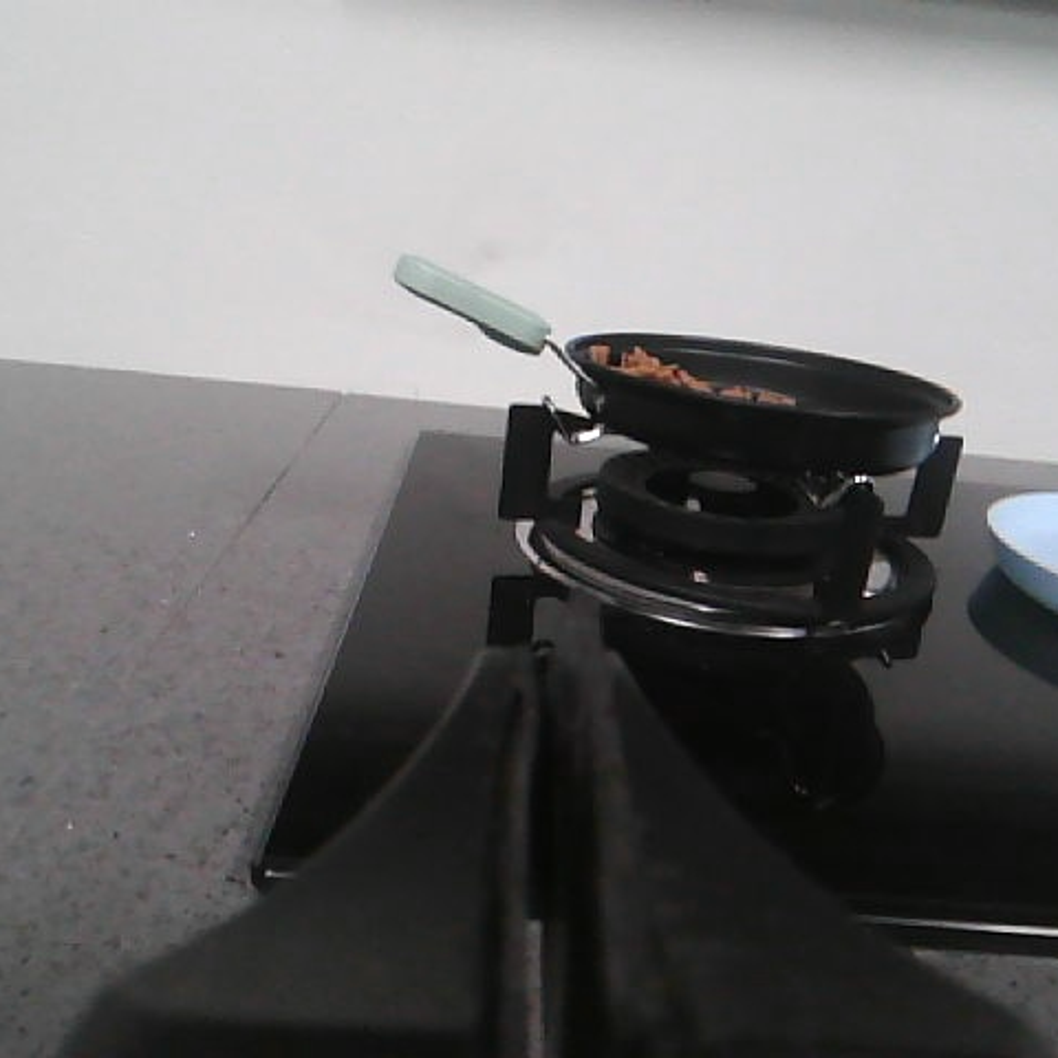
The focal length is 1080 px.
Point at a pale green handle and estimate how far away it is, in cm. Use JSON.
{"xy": [505, 320], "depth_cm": 40.8}
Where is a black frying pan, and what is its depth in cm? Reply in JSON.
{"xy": [858, 417], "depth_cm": 38.4}
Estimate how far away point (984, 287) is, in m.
0.731
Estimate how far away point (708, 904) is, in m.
0.070
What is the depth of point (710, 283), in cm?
72.3
